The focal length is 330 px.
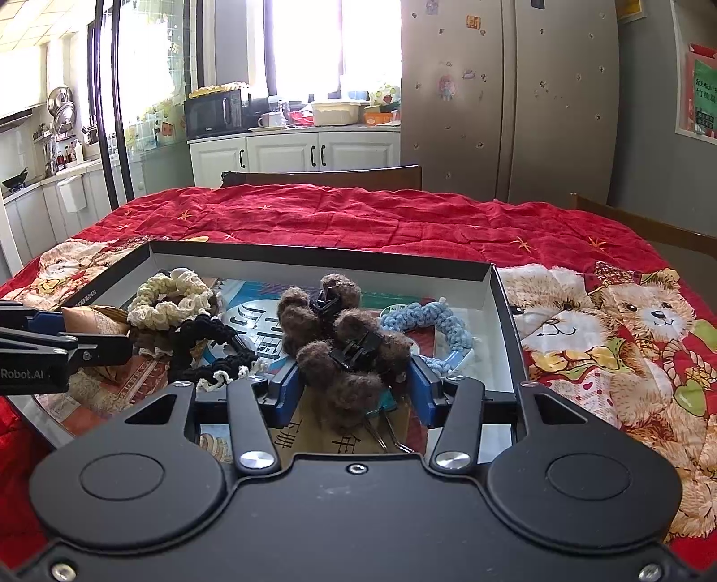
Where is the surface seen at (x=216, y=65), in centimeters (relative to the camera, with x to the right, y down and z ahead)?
(-100.9, -156.1, 187.3)

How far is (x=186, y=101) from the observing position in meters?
1.698

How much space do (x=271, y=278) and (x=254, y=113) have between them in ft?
6.263

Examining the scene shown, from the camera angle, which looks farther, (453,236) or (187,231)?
(187,231)

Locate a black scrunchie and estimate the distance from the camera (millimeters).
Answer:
[206,344], 187 millimeters

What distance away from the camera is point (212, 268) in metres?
0.281

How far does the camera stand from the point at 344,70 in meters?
1.829

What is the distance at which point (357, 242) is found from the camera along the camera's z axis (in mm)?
356

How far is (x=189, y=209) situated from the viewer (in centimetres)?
46.6

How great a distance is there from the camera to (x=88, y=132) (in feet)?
7.995

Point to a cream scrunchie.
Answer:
[167, 295]

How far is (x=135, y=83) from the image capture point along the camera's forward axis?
54.64 inches

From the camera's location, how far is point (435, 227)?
389mm

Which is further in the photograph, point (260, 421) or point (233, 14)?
point (233, 14)

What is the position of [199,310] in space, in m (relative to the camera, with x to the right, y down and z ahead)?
(-0.103, 0.019, 0.201)

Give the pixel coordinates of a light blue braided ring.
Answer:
[430,323]

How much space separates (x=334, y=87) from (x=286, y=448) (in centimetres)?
220.3

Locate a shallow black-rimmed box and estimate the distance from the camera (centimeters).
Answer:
[313, 250], 25.9 centimeters

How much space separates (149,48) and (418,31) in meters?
1.673

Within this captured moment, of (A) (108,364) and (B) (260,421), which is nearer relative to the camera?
(B) (260,421)
